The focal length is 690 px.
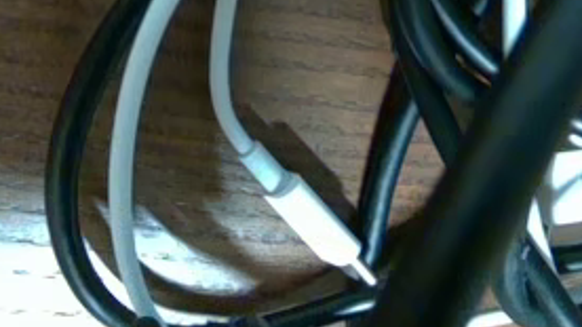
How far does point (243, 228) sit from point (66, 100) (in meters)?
0.038

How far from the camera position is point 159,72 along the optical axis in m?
0.105

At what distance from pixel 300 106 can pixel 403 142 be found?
0.063 feet

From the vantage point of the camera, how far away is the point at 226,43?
105 mm

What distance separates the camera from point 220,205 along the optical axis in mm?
116

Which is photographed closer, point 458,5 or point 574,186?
point 458,5

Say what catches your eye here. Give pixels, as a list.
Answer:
- cables [125, 131]

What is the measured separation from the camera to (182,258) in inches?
4.63

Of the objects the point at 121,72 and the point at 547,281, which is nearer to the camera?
the point at 121,72

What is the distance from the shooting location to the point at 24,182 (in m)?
0.104

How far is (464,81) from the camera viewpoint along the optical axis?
0.107 m

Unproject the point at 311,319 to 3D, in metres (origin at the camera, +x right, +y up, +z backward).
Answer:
(0.003, -0.027, -0.126)

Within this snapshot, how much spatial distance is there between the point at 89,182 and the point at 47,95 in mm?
16

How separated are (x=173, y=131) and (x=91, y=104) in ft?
0.048

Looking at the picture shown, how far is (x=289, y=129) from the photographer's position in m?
0.115

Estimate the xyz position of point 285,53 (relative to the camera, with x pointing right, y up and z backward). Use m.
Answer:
(-0.001, 0.018, -0.110)

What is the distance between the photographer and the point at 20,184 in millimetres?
104
